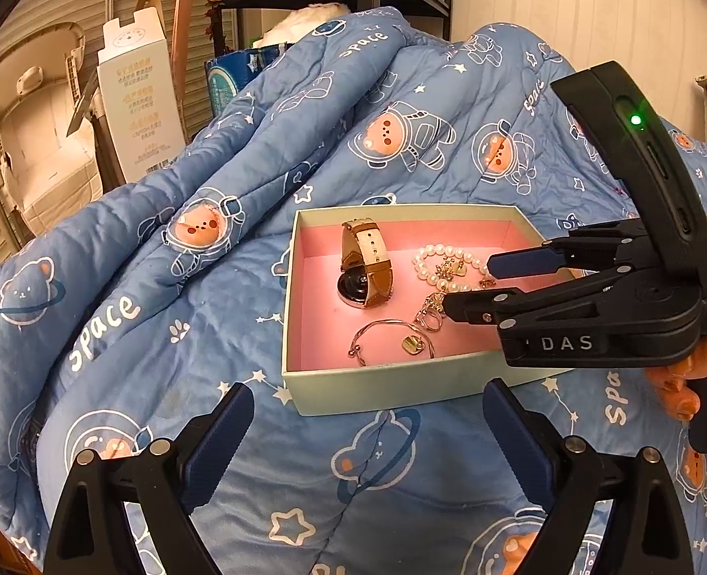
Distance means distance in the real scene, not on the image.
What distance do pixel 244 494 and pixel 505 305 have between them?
0.158 m

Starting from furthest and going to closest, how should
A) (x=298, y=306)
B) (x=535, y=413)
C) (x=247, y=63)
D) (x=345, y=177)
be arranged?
(x=247, y=63)
(x=345, y=177)
(x=298, y=306)
(x=535, y=413)

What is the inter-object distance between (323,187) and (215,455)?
25.9 cm

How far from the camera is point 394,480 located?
0.136 metres

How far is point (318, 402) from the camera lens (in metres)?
0.151

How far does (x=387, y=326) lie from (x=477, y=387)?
0.254ft

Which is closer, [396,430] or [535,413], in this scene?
[535,413]

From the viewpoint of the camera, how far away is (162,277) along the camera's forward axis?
195 millimetres

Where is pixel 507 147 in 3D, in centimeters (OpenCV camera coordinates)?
(18.4, -17.2, 30.7)

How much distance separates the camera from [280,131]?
0.253 meters

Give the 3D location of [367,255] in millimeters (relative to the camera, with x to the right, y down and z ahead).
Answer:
(9, -20, 192)

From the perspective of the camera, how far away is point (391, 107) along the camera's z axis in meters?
0.280

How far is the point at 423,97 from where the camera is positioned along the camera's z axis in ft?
0.880

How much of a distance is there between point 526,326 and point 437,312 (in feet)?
0.394

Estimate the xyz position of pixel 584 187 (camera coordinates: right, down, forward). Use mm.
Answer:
(339, -154, 339)

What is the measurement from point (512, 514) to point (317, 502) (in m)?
0.105

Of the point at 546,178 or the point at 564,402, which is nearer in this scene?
the point at 564,402

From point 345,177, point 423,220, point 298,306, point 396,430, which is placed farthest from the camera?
point 345,177

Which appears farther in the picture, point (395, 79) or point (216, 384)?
point (395, 79)

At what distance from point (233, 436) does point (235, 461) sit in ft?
0.218

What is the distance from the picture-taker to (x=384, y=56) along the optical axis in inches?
11.64

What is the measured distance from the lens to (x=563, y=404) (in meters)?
0.157

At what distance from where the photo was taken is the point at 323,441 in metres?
0.151
